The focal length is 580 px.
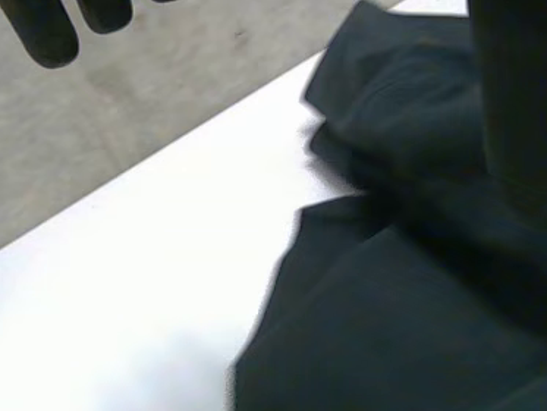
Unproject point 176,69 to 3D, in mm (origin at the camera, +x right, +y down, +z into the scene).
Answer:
(-120, -169, 701)

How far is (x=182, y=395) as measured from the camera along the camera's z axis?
318 mm

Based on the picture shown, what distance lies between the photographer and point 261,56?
76.2 centimetres

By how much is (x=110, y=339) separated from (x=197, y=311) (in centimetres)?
6.4

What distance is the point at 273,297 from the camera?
0.349 m

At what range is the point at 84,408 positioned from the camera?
1.116 ft

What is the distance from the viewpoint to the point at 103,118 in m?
0.664

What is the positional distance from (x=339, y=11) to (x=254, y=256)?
1.732ft

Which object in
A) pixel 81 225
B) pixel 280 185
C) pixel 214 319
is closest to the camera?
pixel 214 319

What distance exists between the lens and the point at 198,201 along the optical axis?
0.522 m

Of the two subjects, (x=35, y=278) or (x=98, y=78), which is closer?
(x=35, y=278)

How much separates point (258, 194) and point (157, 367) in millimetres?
183

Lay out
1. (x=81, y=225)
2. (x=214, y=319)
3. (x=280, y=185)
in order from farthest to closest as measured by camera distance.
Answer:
(x=81, y=225)
(x=280, y=185)
(x=214, y=319)

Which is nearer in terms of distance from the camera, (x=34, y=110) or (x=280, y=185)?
(x=280, y=185)

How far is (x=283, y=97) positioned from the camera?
0.687 m

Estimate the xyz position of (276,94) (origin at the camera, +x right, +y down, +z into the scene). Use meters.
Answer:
(0.004, -0.139, 0.714)

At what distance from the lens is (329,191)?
44.2 centimetres

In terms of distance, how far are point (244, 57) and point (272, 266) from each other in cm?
43.1

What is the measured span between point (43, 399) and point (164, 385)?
9.0 cm

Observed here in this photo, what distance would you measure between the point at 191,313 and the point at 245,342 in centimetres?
6.0

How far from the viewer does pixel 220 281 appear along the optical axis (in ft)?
1.300

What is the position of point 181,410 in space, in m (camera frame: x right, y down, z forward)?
(-0.048, 0.106, 0.309)
